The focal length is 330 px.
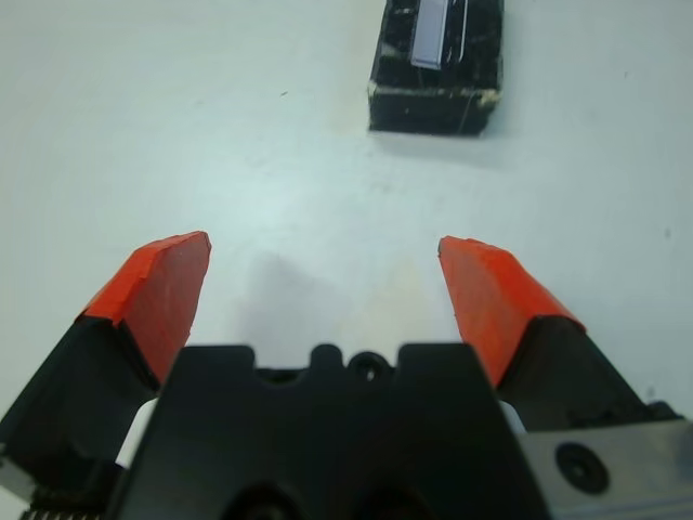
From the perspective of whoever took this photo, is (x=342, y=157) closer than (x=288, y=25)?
Yes

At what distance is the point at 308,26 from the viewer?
0.635 feet

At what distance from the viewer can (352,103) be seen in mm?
170

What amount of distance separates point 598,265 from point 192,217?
0.177 m

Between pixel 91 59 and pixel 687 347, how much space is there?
0.337 metres

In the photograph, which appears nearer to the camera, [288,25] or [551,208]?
[551,208]

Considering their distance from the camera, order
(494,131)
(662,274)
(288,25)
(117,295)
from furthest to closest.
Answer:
(288,25) → (494,131) → (662,274) → (117,295)

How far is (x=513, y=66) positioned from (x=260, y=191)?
148 millimetres

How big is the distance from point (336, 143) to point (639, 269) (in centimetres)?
14.0

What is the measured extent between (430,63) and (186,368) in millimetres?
156

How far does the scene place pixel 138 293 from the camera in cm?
7.8

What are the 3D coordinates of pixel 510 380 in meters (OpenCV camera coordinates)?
(0.046, 0.027, 0.082)

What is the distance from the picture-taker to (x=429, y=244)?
14.0cm

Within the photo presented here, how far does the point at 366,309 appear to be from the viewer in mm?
133

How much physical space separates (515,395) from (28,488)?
10.2cm

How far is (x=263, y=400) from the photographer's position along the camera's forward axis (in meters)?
0.051

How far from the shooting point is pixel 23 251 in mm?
157

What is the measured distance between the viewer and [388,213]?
146mm

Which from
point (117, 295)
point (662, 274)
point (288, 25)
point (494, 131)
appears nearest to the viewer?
point (117, 295)

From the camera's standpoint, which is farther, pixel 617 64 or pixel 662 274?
pixel 617 64

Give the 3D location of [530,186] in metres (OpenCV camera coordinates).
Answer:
(0.090, -0.039, 0.145)

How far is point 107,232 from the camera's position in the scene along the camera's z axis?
156 millimetres

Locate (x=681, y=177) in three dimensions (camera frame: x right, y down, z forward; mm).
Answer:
(160, -43, 140)
